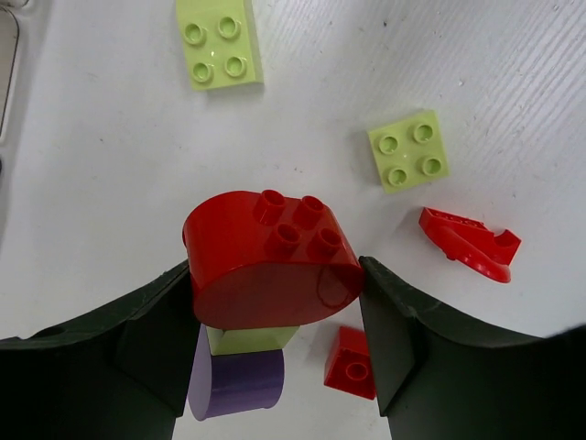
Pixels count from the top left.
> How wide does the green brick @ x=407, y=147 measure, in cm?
3.1 centimetres
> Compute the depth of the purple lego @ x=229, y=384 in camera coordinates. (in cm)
14.7 centimetres
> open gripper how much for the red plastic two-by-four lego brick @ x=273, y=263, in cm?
5.3 centimetres
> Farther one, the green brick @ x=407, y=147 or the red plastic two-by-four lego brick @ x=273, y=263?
the green brick
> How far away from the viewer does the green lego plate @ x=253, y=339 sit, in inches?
5.7 inches
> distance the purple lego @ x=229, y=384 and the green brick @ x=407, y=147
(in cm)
13.0 centimetres
